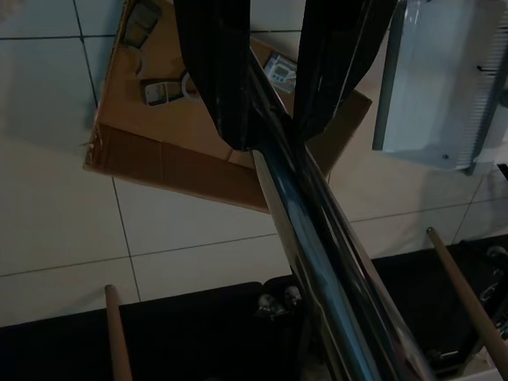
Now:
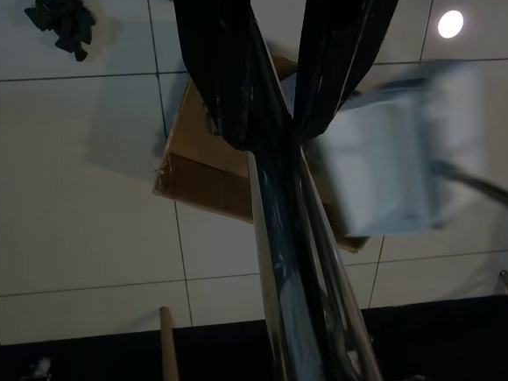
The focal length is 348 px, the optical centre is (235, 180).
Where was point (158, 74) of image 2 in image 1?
[83, 37]
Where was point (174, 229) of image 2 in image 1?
[114, 206]
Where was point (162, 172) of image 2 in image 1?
[92, 146]
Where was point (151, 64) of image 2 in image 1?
[74, 26]
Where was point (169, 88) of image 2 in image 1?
[96, 54]
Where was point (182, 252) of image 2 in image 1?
[124, 229]
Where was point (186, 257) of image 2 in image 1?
[128, 233]
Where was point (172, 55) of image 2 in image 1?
[96, 16]
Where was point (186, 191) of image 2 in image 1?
[120, 165]
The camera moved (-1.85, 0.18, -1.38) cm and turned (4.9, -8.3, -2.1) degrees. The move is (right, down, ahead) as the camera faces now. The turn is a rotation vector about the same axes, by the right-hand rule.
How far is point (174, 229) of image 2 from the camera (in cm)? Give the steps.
Same point in image 1: (114, 206)
Lens distortion: small
Without the rotation = (114, 206) rotated by (-4.9, 8.3, 2.1) degrees = (166, 231)
Shift in x = 166 − 174 = -8 px, too small to triangulate
Depth ≈ 83.4 cm
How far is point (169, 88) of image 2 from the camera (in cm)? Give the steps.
Same point in image 1: (96, 54)
Lens distortion: small
Without the rotation = (96, 54) rotated by (-4.9, 8.3, 2.1) degrees = (158, 88)
Shift in x = 158 − 169 = -11 px
Pixels from centre = 158 − 235 = -77 px
Depth = (focal length × move right − pixels from centre × move ahead) / shift = (348 × (-1.85) − (-77) × (-1.38)) / (-11) = (-643.8 − 106.26) / (-11) = -750.06 / (-11) = 68.2 cm
